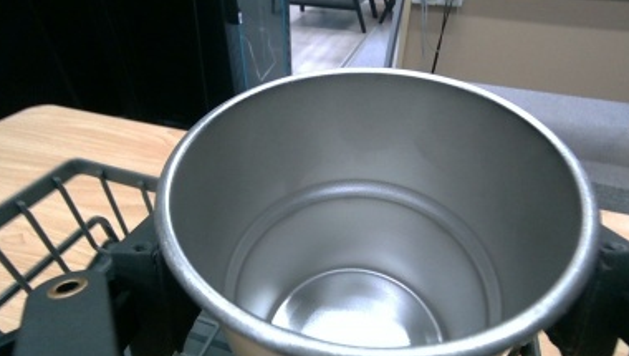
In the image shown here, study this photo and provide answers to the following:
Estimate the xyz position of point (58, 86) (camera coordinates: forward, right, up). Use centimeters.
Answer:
(116.9, -81.7, 29.2)

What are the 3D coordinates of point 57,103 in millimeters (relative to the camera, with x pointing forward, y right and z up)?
(1177, -828, 240)

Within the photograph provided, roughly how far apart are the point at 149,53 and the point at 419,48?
38.93 inches

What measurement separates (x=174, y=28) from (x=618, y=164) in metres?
1.882

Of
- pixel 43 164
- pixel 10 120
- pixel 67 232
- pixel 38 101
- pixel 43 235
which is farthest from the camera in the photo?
pixel 38 101

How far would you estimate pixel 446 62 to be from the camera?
4.469 feet

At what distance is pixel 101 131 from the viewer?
1.413 feet

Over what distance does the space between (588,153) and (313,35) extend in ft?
6.535

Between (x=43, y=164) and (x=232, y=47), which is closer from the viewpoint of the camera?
(x=43, y=164)

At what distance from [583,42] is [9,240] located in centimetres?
157.0

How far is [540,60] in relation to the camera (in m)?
1.271

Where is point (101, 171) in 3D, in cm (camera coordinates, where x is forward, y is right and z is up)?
(19.5, -11.4, 0.4)

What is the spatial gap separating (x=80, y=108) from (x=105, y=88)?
4.75 inches

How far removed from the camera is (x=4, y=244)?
0.290 metres

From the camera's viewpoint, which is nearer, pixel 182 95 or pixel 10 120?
pixel 10 120

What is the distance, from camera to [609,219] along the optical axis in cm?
30.4

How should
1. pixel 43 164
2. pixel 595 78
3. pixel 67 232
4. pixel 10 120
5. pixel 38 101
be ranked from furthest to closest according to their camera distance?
pixel 595 78 → pixel 38 101 → pixel 10 120 → pixel 43 164 → pixel 67 232

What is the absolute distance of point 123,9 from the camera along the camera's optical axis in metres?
1.212

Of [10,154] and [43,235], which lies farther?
[10,154]

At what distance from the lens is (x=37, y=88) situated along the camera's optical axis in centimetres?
111.1

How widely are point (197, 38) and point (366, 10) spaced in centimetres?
248.0

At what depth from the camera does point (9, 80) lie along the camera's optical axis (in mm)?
1037

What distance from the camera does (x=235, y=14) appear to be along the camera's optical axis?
126.5cm
